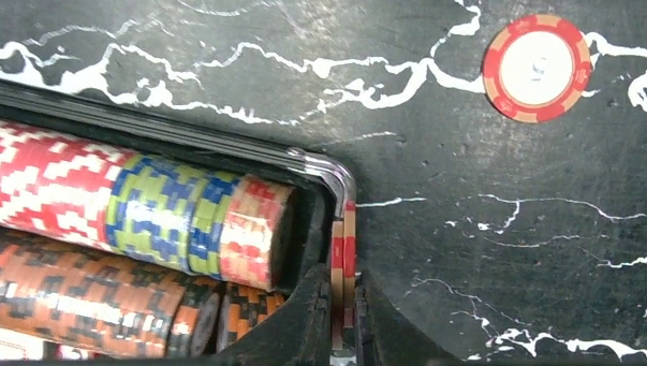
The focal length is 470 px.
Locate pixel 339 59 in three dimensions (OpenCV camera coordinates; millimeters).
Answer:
(7, -49, 188)

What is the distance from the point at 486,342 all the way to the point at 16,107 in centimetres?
21.5

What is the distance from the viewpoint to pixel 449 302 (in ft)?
0.655

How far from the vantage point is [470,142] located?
0.186 m

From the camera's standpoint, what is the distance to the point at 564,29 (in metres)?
0.171

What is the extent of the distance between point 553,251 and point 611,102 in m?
0.064

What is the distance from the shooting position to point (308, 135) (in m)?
0.195

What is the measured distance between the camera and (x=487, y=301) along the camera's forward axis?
0.197 metres

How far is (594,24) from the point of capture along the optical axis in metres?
0.172

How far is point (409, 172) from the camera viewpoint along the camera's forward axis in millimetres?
192

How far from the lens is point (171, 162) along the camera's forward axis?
17.1cm

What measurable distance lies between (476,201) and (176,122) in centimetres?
13.0

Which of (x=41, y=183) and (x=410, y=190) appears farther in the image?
(x=410, y=190)

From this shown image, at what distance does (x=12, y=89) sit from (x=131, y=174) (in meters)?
0.060

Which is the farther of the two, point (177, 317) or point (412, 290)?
point (412, 290)

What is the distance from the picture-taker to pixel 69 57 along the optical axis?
203 millimetres

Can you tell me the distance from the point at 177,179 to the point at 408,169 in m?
0.090

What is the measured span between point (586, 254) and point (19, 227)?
0.733ft

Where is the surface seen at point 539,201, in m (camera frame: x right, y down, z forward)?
(0.089, 0.007, 0.186)

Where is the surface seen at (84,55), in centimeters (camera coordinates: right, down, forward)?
(-9.9, -5.3, 20.2)
